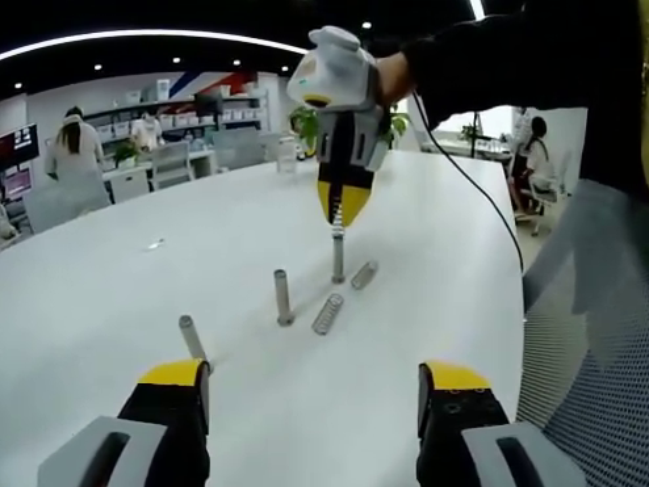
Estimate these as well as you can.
Prompt: Find the depth of the spot at pixel 434,210. (Unit: inches) Number only.
Response: 23.9

Prompt: What is the distance between the spot at pixel 99,112 and the spot at pixel 419,293, measured point to point in inches? Number only.
Response: 227.1

Prompt: how far away is the spot at pixel 405,369 from the camera in this shot
(Unit: inches) Number only.
Response: 8.3

Prompt: How far into the scene is the spot at pixel 260,244, counting from the camera in inches? Number only.
Response: 18.0

Prompt: how much farther is the spot at pixel 99,112 compared to the spot at pixel 367,362
(Unit: inches) Number only.
Response: 124.4

